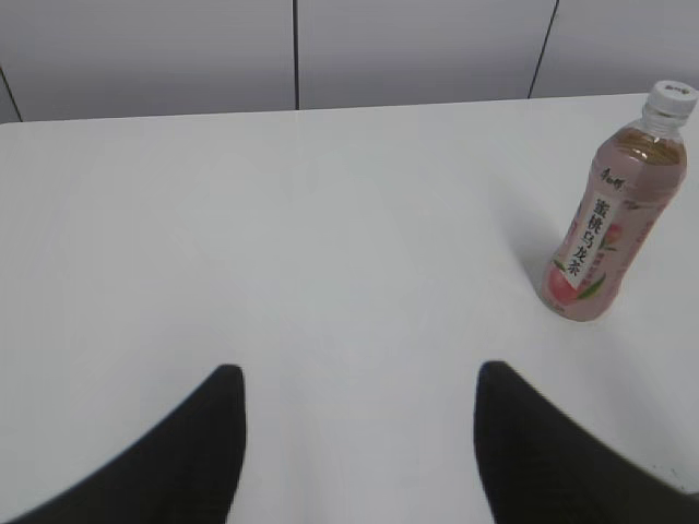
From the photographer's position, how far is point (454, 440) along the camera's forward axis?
1.282 feet

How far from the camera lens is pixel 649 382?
0.438 m

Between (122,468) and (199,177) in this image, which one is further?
(199,177)

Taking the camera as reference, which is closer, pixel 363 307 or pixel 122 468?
pixel 122 468

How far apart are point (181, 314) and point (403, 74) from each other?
521mm

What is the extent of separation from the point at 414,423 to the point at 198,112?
1.918 ft

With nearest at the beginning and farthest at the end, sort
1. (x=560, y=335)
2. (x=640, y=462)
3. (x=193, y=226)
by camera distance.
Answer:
(x=640, y=462)
(x=560, y=335)
(x=193, y=226)

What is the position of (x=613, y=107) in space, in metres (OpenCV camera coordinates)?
(0.387, -0.201, 0.796)

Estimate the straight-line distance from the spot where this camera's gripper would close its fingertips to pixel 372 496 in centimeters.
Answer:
27.3

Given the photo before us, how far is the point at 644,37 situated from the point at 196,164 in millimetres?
702

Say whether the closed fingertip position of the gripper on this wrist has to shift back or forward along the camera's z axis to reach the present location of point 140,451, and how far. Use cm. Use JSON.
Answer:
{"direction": "back", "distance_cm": 3.6}

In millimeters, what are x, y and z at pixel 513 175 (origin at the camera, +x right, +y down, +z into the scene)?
(198, -83, 649)

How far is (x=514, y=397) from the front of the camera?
0.323ft

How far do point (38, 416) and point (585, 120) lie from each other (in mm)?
734

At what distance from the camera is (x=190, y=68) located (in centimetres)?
75.4

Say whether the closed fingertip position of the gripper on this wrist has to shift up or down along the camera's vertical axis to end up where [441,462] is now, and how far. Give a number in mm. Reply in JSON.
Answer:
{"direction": "down", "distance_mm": 118}

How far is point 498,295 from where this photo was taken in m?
0.500

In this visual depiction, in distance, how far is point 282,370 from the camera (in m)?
0.427

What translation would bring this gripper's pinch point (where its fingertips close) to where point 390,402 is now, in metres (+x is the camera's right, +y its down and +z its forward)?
(0.028, 0.085, 0.291)

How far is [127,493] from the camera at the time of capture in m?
0.072

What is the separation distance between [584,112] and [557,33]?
0.130 meters

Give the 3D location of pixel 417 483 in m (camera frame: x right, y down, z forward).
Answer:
(0.046, 0.162, 0.366)

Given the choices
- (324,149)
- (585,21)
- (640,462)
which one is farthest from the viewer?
(585,21)

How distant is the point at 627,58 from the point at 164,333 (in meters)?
0.805

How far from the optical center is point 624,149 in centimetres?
39.5

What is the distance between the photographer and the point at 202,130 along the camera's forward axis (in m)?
0.691

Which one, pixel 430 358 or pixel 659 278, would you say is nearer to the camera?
pixel 430 358
